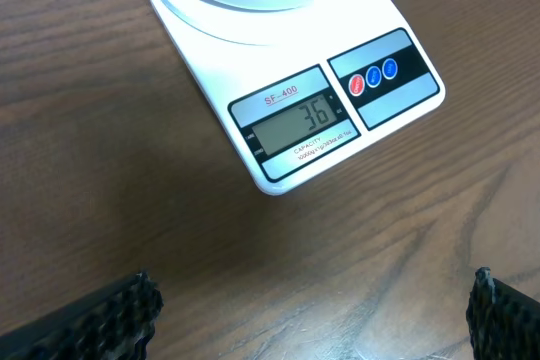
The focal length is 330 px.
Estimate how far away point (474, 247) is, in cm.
21.6
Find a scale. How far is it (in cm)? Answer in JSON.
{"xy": [315, 73], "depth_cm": 21.1}
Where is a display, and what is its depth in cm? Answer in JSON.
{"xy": [310, 115], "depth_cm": 20.5}
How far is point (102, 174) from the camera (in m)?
0.190
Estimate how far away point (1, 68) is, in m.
0.198
